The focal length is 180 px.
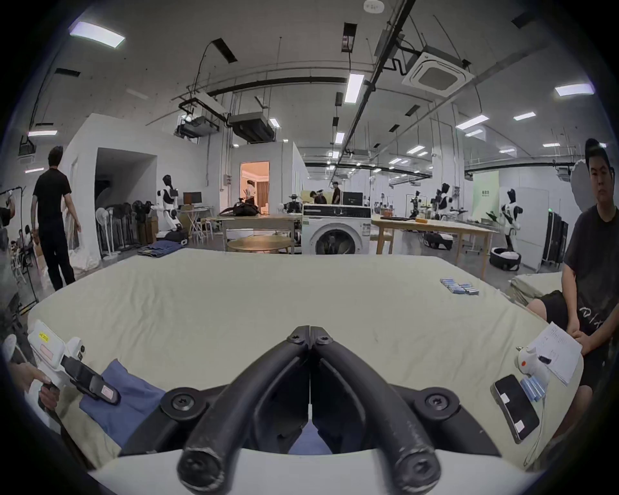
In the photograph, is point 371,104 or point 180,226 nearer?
point 180,226

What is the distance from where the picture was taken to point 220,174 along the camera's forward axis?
212.71 inches

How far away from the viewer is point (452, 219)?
3.416 meters

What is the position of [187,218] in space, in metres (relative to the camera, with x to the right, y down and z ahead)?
(-3.256, -0.765, 4.151)

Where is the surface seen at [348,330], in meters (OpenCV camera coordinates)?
(0.094, 0.196, 0.400)

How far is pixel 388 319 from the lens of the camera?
1.427 feet

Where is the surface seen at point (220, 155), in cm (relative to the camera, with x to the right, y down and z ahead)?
(-301.3, -314.2, 525.1)

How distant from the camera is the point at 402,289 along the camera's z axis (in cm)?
60.2

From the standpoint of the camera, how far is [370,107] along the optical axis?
19.657 feet

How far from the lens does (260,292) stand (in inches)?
22.76

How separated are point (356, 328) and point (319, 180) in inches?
338.48

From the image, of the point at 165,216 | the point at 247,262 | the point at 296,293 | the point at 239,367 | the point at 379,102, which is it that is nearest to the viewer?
the point at 239,367

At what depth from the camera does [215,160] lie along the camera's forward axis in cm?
528.7

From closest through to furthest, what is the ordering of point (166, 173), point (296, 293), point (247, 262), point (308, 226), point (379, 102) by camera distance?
point (296, 293) → point (247, 262) → point (308, 226) → point (166, 173) → point (379, 102)

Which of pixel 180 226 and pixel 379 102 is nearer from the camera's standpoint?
pixel 180 226

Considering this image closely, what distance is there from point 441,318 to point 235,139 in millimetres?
7716

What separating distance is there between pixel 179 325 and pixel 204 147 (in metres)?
6.930

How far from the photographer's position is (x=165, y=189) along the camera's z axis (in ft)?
9.338

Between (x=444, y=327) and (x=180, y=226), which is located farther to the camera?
(x=180, y=226)

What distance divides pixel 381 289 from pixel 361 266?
0.248 m

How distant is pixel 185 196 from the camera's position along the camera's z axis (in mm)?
4418

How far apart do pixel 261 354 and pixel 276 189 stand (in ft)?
21.016

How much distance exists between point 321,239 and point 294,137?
8.254m
